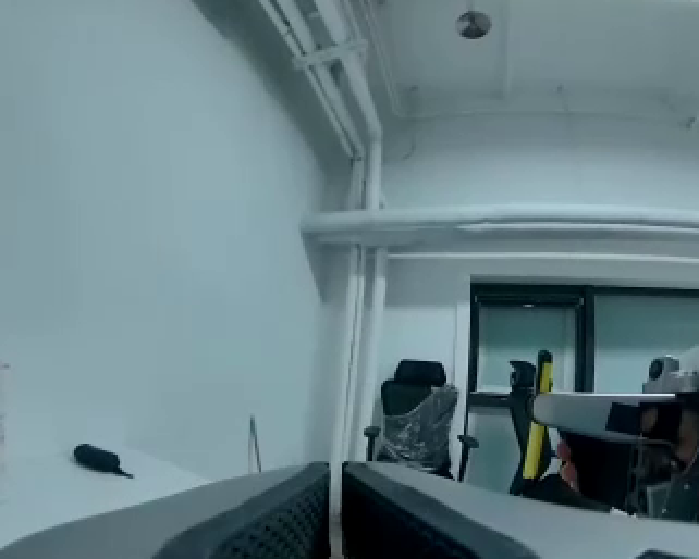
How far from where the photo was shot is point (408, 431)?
2068mm

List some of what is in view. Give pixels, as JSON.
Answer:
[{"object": "table", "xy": [3, 520]}]

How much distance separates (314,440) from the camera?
2.389 meters

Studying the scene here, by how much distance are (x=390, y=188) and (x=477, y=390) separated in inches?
68.64

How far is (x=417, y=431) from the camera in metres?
2.063

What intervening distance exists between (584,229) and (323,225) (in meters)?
1.709

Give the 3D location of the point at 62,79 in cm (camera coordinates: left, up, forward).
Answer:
(89.5, 65.6, 74.5)

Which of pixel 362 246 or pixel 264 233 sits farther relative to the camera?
pixel 362 246

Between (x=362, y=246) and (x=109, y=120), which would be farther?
(x=362, y=246)

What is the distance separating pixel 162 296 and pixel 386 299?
5.505ft

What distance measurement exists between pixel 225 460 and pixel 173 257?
1079mm

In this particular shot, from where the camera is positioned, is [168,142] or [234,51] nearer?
[168,142]

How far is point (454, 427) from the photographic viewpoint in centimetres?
209.3

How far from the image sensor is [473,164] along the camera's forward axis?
7.929 feet

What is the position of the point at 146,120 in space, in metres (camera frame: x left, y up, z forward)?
(0.782, 0.636, 1.096)

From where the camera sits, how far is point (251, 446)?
1.730 meters

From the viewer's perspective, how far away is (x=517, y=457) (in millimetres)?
2167

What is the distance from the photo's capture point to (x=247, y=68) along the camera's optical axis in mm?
1677
